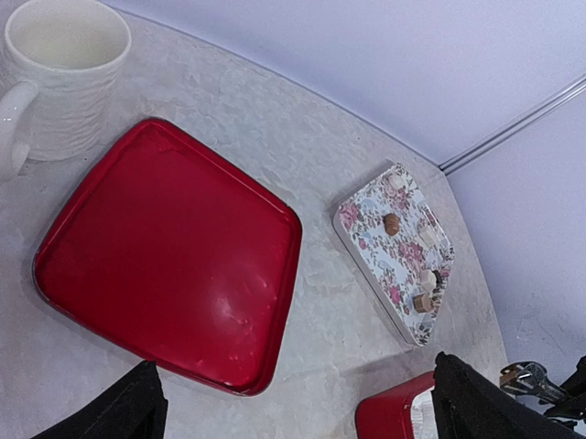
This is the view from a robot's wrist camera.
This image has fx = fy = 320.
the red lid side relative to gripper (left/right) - Left
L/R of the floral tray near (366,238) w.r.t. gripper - Right
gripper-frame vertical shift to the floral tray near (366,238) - Down 11.3 cm
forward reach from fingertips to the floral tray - 29.4 cm
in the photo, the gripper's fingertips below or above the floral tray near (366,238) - Below
